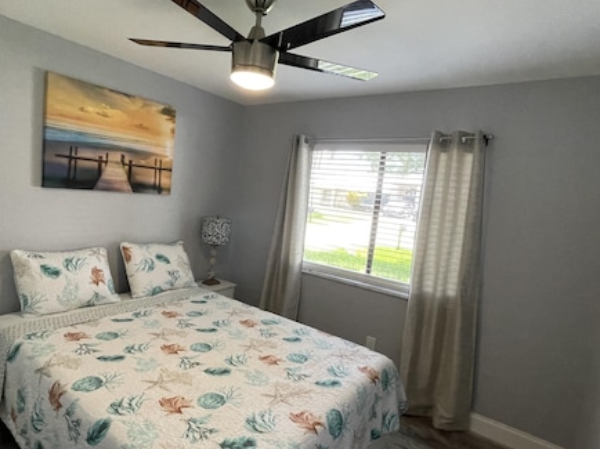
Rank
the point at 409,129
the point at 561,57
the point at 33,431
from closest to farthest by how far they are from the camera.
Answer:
the point at 33,431 → the point at 561,57 → the point at 409,129

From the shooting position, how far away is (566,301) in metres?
2.18

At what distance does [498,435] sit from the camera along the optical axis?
93.7 inches

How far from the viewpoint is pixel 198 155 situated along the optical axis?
3144 millimetres

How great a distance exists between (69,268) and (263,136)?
2.03 meters

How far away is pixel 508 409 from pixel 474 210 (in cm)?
131

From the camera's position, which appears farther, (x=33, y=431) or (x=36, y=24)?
(x=36, y=24)

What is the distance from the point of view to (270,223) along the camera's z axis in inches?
134

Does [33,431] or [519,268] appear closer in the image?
[33,431]

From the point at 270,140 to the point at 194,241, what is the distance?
1200mm

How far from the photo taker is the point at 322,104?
10.1 feet

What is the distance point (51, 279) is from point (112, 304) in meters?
0.40

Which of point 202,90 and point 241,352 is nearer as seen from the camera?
point 241,352

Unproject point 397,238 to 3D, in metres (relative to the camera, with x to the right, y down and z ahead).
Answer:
(0.75, 0.11, 2.80)

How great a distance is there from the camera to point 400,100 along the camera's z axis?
273cm

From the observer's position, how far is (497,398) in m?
2.40

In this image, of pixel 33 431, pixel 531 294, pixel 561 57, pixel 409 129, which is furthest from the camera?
pixel 409 129

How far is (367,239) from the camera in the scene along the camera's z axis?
9.63 feet

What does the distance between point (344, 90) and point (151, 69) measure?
4.91ft

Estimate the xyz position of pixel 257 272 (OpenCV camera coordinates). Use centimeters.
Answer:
(-43, 48, 350)

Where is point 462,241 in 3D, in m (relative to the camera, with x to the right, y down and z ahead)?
(1.08, 0.11, 2.43)

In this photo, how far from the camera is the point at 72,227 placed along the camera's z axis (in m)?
2.35

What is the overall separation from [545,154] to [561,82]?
0.42 meters
